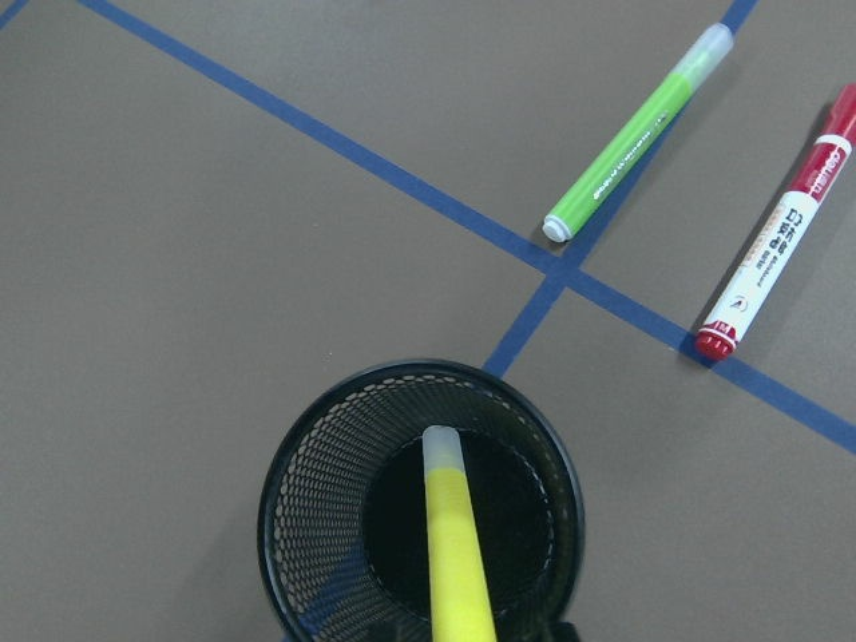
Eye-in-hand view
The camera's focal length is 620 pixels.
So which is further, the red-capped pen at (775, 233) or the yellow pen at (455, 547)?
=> The red-capped pen
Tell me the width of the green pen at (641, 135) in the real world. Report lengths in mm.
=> 16mm
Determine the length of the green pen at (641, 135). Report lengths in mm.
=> 137mm
